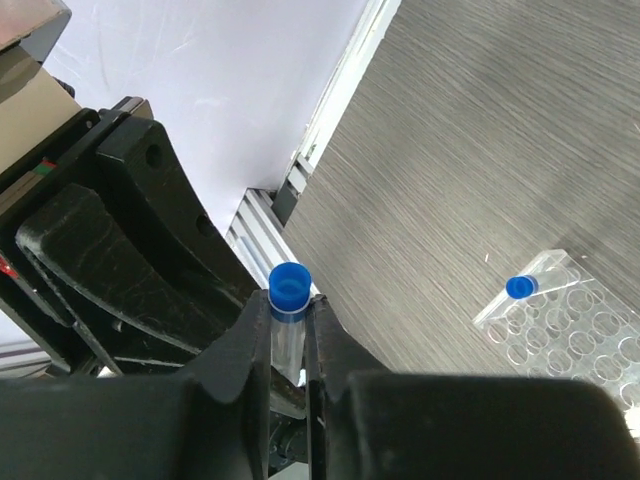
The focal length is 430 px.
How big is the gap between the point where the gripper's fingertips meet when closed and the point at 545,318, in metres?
0.247

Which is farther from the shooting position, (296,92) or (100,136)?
(296,92)

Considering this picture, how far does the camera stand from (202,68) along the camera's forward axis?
448mm

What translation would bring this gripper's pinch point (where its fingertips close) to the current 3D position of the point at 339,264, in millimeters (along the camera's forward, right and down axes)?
(334, 32, 7)

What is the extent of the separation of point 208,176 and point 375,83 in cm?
24.7

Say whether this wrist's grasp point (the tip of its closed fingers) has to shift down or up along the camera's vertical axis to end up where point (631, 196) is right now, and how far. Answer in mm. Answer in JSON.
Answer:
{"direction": "up", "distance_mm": 48}

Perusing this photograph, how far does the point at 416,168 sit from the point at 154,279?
31.3 cm

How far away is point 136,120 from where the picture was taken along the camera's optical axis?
0.453 ft

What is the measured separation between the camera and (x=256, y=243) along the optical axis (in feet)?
1.954

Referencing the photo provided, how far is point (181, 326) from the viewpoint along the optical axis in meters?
0.142

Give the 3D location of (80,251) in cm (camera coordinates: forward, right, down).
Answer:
(11.5, -6.6, 0.3)

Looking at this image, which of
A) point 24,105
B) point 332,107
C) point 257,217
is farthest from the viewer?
point 257,217

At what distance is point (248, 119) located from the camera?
1.711 ft

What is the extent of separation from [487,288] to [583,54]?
179 mm

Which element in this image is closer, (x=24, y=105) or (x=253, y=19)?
(x=24, y=105)

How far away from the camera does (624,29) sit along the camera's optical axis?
28.5cm

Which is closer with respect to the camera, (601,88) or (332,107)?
(601,88)

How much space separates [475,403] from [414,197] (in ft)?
1.260

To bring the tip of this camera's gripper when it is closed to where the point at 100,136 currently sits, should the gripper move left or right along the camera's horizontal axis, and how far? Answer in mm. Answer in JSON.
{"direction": "left", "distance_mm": 58}

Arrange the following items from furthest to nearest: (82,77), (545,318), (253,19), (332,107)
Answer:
(332,107) > (253,19) > (82,77) > (545,318)

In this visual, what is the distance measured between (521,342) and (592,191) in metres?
0.120

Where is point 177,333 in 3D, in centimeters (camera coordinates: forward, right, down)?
(14.0, -4.7, 3.1)

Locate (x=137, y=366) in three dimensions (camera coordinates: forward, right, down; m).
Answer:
(0.160, -0.069, 0.048)

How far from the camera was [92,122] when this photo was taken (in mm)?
138

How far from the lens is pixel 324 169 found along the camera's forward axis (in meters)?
0.496

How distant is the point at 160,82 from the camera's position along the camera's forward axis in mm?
436

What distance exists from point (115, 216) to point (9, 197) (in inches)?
1.32
